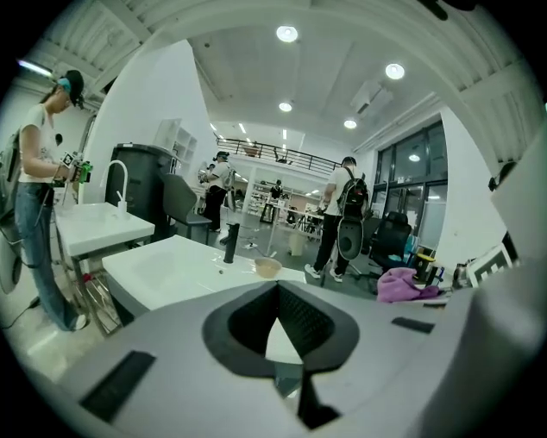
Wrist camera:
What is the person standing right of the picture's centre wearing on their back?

A dark backpack

Please tell me the depth of the point at (342, 119) as seen from the camera. Report lengths in meters. No need to be exact.

3.9

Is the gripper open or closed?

It can't be told for certain, because the gripper's fingers aren't clearly visible.

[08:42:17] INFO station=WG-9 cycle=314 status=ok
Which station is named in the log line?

WG-9

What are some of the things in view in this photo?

People, white tables, chairs, windows, ceiling lights

